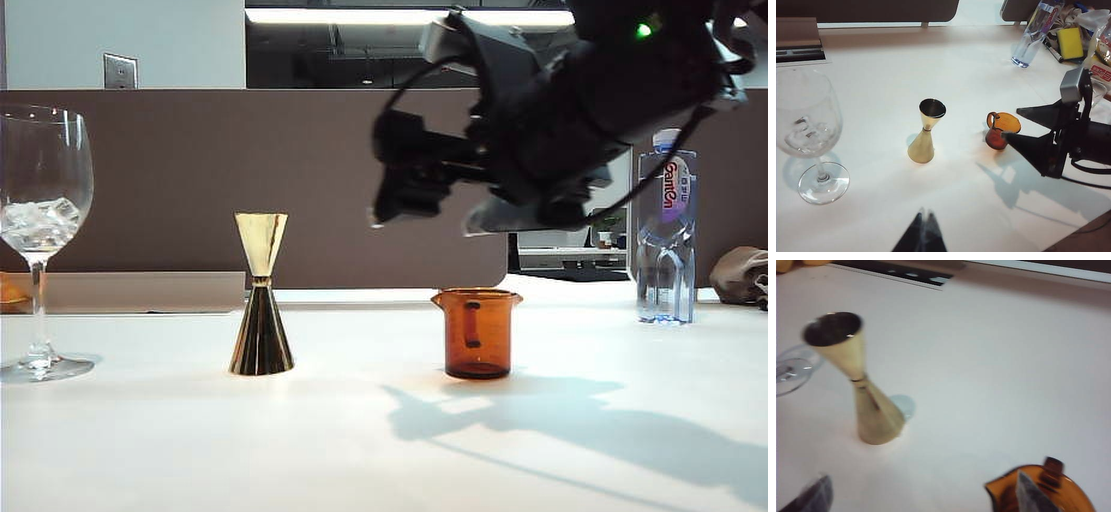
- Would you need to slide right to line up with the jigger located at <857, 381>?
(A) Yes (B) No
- B
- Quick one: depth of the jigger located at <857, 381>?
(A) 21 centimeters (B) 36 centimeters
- A
